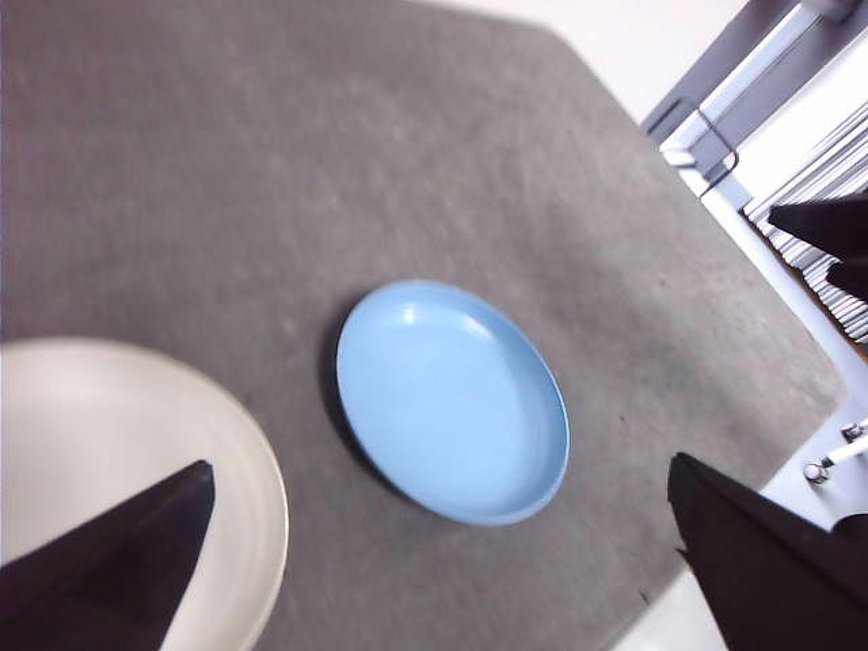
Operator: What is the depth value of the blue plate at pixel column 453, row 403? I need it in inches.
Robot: Approx. 18.6 in.
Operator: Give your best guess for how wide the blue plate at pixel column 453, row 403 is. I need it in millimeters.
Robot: Approx. 195 mm.
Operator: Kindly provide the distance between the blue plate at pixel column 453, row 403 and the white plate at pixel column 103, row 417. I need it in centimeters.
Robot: Approx. 23.4 cm.
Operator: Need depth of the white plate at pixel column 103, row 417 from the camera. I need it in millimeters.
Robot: Approx. 343 mm.
